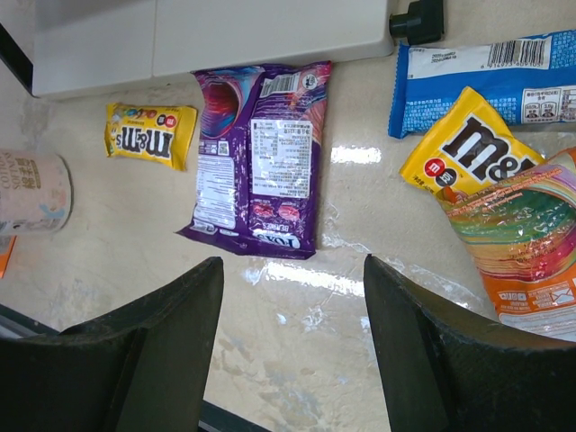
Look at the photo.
Operator: Assuming the gripper stays put, which way should the purple bag at x=263, y=116 be moved to align with it? Answer left or right.
Robot: right
Operator: quick check: gripper to the left of the yellow bag at x=142, y=132?
Robot: no
Operator: As pictured, is the blue bag at x=525, y=76 to the left or the right of the gripper fingers?
Robot: right
Operator: With respect to the camera, is the yellow bag at x=142, y=132 moved farther or closer when it's brought to the blue bag at x=525, y=76?
Robot: closer
Operator: If the gripper were moved 120 mm forward, would its fingertips pass beyond the purple bag at x=263, y=116?
Robot: no
